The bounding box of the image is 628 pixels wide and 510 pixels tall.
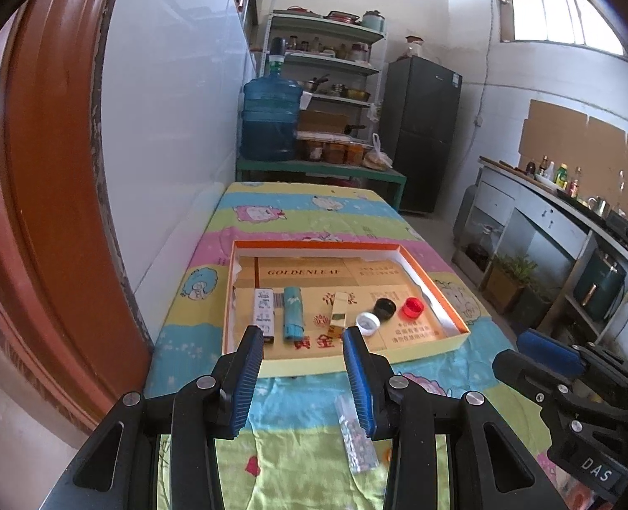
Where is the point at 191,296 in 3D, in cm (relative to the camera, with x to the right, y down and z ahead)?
(-16.7, 5.6, 32.2)

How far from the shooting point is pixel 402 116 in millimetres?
1852

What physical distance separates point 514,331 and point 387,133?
6.117 ft

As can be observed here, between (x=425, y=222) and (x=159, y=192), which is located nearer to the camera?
(x=159, y=192)

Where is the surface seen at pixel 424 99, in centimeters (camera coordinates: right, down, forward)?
(95.3, -133.5, 177.0)

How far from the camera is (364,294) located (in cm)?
37.1

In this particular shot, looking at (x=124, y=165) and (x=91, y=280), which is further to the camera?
(x=124, y=165)

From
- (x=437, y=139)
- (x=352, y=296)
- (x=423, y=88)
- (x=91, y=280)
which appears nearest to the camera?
(x=91, y=280)

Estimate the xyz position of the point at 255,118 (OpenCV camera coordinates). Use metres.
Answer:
(-0.254, -0.610, 1.013)

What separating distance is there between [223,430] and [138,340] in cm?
21.4

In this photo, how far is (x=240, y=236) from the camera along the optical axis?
1.599 ft

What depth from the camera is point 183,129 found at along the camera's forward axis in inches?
12.52

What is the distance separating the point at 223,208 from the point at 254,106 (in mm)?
648

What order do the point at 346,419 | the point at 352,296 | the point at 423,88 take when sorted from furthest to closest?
the point at 423,88
the point at 352,296
the point at 346,419

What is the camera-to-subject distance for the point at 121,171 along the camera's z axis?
0.558 feet

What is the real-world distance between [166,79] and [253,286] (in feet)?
0.99

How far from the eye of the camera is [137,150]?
0.630 ft

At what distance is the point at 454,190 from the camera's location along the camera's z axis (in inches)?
86.76

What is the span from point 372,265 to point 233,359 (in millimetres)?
385

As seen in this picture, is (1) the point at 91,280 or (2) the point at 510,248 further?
(2) the point at 510,248

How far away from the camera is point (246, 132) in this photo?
104.8 centimetres

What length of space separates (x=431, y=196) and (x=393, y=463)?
258.3cm

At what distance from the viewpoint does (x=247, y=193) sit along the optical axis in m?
0.72
